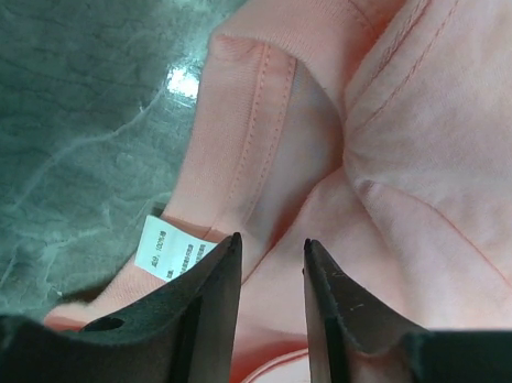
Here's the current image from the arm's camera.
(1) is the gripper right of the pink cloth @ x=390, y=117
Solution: No.
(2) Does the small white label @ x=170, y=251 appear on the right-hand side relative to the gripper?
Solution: No.
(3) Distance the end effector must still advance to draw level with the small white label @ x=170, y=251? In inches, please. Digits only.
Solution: 0.3
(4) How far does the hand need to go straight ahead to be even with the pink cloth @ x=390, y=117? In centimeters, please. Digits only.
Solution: 2.1
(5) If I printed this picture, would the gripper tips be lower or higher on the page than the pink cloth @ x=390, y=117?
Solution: Lower.
